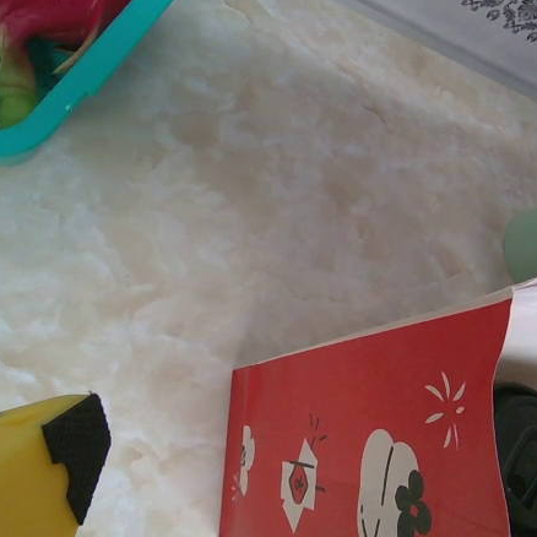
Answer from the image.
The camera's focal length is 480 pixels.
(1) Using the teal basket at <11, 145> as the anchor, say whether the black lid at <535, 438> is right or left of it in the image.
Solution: right
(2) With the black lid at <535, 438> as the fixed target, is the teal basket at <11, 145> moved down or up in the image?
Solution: down
